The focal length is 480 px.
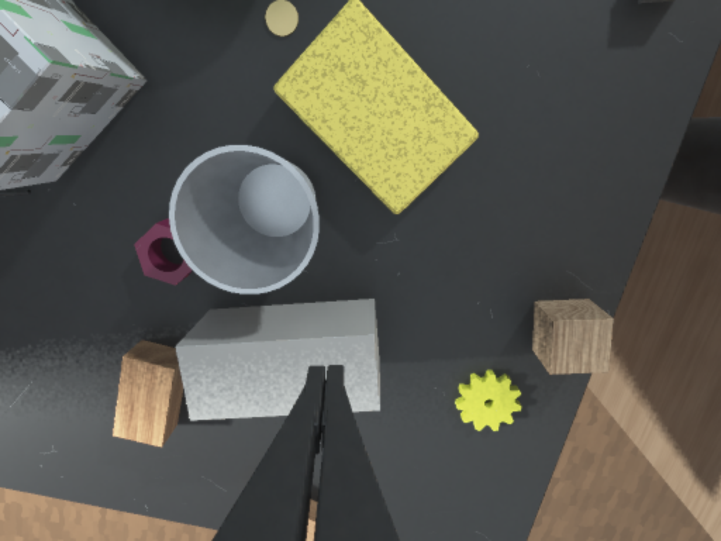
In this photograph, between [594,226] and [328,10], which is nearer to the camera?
[328,10]

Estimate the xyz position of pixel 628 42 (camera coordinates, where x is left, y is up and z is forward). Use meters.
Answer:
(-0.168, 0.142, 0.303)

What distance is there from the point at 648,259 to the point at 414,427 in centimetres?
61.6

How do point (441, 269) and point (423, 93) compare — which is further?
point (441, 269)

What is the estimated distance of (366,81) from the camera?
0.29 m

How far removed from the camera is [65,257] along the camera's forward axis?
0.35 meters

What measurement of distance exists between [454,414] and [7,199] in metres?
0.36

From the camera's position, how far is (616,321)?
85.4cm

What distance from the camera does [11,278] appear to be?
36.1 centimetres

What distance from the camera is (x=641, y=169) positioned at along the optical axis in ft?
1.06

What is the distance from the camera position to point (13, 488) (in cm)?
41.5

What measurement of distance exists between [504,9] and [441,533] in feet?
1.32

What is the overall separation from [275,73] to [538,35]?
168 mm

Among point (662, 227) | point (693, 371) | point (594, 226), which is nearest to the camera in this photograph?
point (594, 226)

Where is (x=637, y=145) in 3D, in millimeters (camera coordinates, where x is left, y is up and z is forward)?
(-183, 82, 320)

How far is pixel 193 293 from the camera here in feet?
1.18

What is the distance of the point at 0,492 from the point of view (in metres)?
1.25
